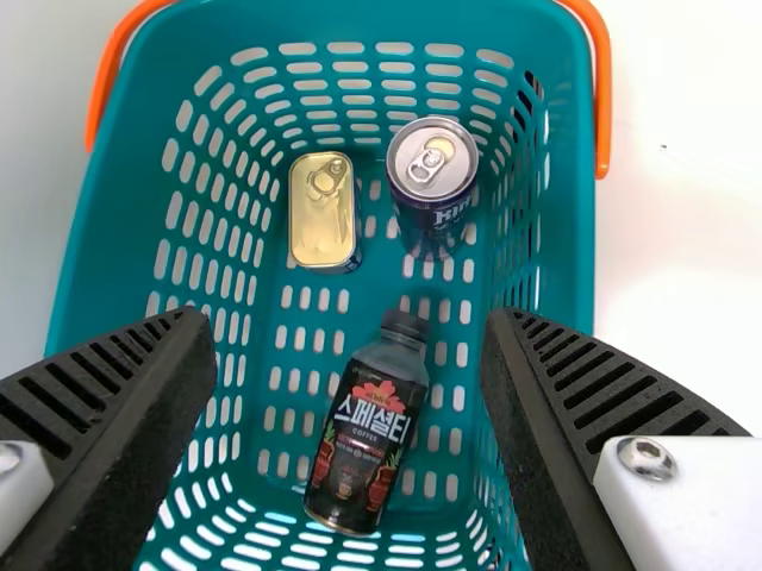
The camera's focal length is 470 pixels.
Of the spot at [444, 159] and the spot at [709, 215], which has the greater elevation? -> The spot at [444, 159] is higher.
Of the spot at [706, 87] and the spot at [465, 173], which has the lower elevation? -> It's the spot at [706, 87].
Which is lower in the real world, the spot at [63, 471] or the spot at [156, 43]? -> The spot at [156, 43] is lower.
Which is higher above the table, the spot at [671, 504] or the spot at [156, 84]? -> The spot at [671, 504] is higher.
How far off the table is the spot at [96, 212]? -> Its height is 8.0 centimeters.
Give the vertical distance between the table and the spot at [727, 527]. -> Its height is 21.5 centimeters.
